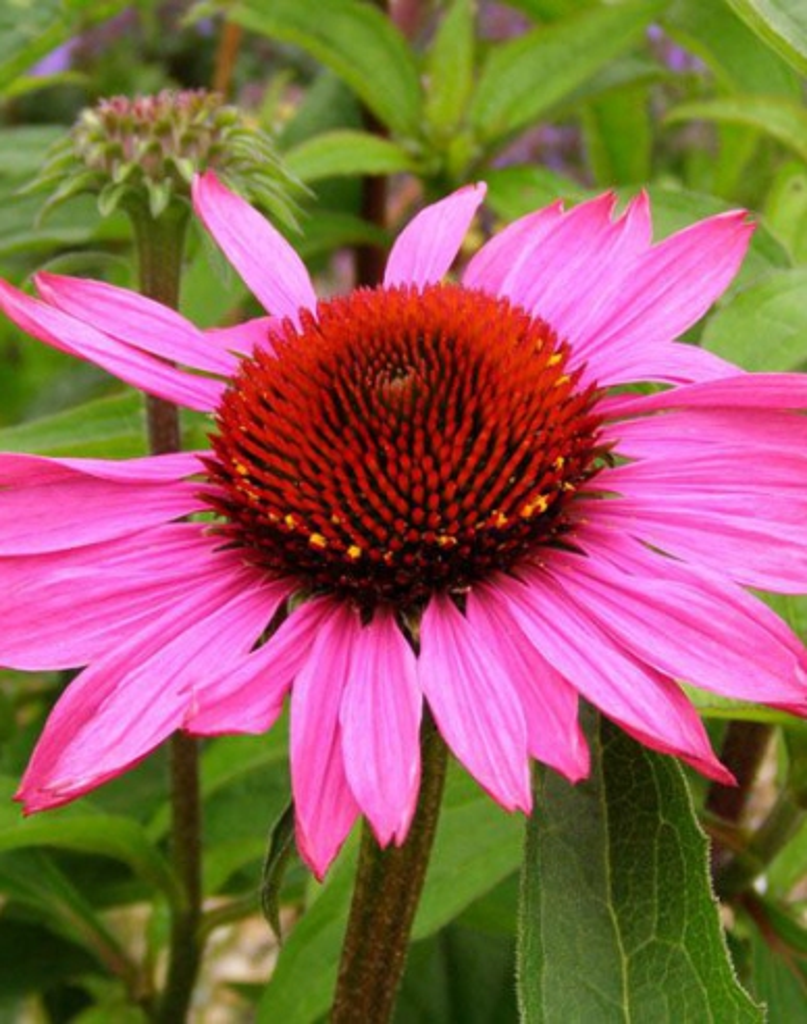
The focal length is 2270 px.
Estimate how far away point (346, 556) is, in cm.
23.4
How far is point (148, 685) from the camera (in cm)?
22.2
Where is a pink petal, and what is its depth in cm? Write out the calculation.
Location: (323, 744)
Edges: (317, 877), (333, 604)
Apparent size = sqrt((333 - 317)^2 + (877 - 604)^2) = 273 px
Physical size ≈ 2.6 cm
Distance from the camera = focal length * physical size / apparent size = 2270 * 2.6 / 273 = 21.6 cm
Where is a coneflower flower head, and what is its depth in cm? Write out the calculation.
Location: (165, 155)
Edges: (50, 152), (277, 157)
Apparent size = sqrt((277 - 50)^2 + (157 - 152)^2) = 227 px
Physical size ≈ 2.8 cm
Distance from the camera = focal length * physical size / apparent size = 2270 * 2.8 / 227 = 28.0 cm
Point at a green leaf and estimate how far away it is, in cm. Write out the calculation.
Location: (277, 868)
Edges: (275, 937), (290, 802)
Apparent size = sqrt((290 - 275)^2 + (937 - 802)^2) = 136 px
Physical size ≈ 1.3 cm
Distance from the camera = focal length * physical size / apparent size = 2270 * 1.3 / 136 = 21.7 cm
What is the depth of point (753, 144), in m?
0.392
